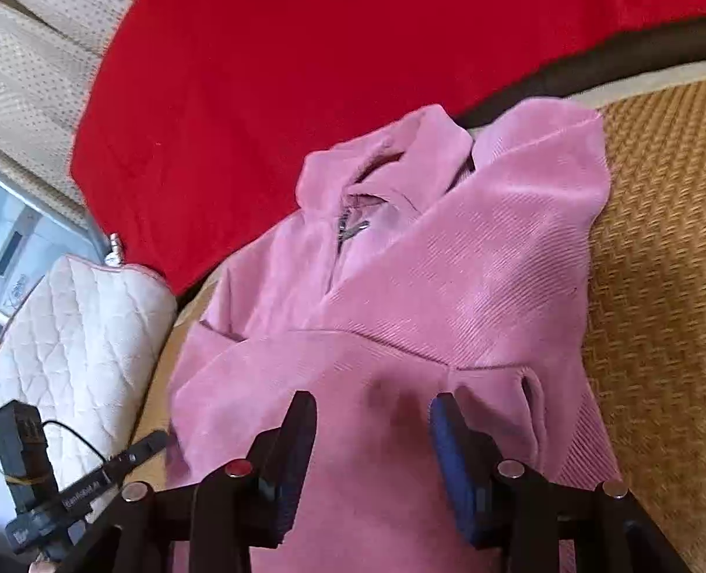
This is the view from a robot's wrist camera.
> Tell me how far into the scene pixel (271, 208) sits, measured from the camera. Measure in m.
0.380 m
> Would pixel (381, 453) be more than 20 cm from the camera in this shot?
nope
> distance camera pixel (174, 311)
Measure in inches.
23.4 in
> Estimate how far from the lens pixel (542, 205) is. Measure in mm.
131 mm
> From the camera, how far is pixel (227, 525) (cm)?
5.6 cm
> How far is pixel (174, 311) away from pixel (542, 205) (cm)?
61.9 cm
